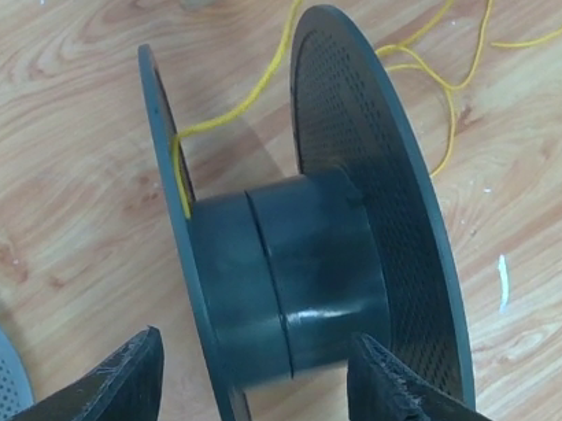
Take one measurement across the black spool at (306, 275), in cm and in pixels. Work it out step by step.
Actual size ≈ 6.5 cm
Edges: (192, 305), (446, 240)
Size in pixels = sqrt((446 - 192)^2 + (305 - 240)^2) = 262 px
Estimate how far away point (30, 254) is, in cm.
34.2
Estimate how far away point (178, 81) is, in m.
0.354
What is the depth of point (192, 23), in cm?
35.8
